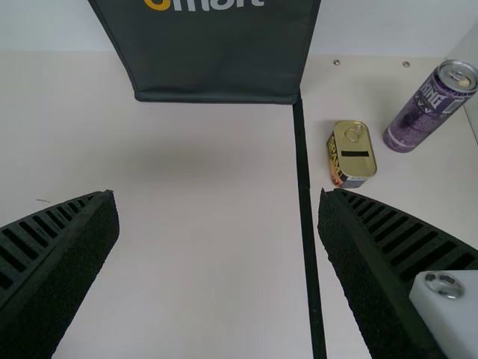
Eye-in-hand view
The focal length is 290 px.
**If this photo were flipped vertically, which side would the purple can at (450, 85) be on, left or right? Answer in JSON.**
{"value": "right"}

**If the camera wanted to lean toward the rectangular tin at (352, 162), which way would it lean, right or left? Answer in JSON.**
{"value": "right"}

